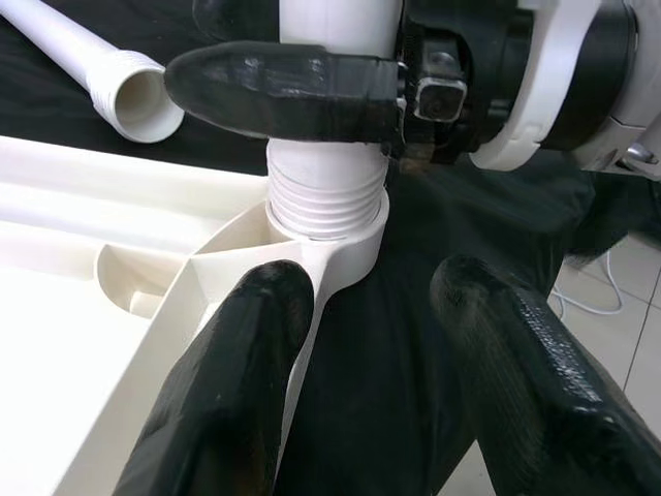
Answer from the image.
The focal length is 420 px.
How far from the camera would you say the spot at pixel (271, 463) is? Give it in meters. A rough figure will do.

Approximately 0.07 m

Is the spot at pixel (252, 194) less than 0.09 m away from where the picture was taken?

No

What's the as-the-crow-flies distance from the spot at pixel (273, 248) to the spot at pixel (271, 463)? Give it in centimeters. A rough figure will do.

Approximately 10 cm

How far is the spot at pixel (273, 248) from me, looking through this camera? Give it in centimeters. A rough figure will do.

Approximately 16 cm

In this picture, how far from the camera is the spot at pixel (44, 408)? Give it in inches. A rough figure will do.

Approximately 5 in

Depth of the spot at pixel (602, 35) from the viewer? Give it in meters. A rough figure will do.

Approximately 0.10 m

